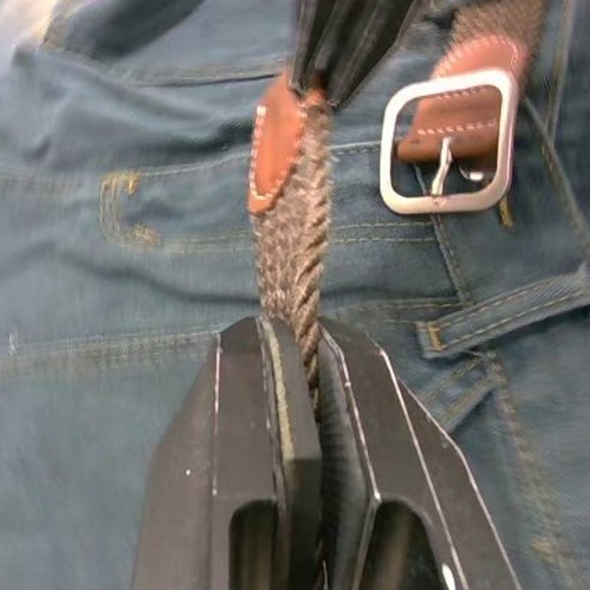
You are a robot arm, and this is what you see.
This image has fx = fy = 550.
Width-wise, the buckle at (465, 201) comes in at 1.7 inches.
